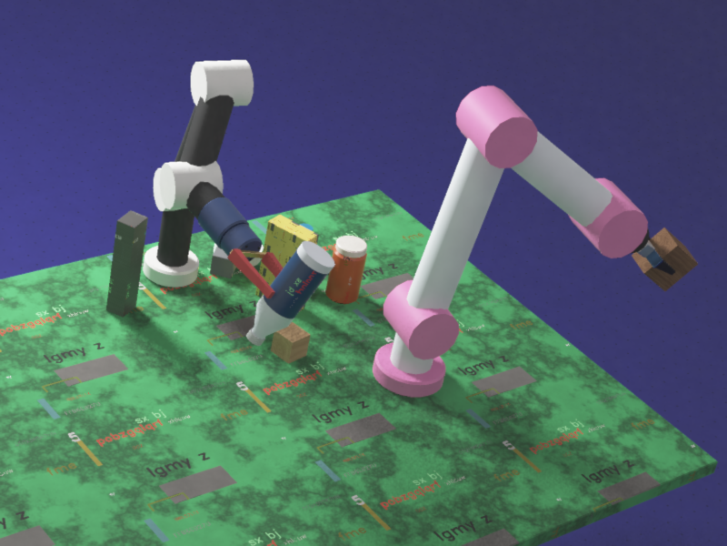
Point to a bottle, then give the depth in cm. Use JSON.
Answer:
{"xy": [291, 290], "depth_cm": 302.8}

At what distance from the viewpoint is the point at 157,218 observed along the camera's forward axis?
16.834 ft

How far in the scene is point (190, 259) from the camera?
3.571 m

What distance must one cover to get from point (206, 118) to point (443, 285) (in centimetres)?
51.4

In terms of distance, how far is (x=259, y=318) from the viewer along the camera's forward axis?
10.055ft

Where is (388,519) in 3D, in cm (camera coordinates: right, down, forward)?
(4.2, 41.2, 307.5)

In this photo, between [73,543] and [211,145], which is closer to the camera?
[73,543]

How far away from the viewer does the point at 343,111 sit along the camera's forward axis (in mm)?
5875

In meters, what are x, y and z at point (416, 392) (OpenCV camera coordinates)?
(0.098, 0.219, 3.370)

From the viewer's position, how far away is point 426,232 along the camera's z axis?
3.888 m

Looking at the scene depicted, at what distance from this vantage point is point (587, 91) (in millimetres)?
6325

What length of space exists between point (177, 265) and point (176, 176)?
418 mm

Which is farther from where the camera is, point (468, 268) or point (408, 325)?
point (468, 268)

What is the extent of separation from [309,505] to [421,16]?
378.0cm

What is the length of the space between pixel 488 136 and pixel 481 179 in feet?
0.331

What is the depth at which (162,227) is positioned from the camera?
3.510 meters

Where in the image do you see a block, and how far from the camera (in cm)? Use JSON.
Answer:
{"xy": [671, 257], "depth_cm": 350.9}

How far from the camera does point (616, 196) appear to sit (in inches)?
129.44

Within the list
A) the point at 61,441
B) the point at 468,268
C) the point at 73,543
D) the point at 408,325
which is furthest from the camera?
the point at 468,268
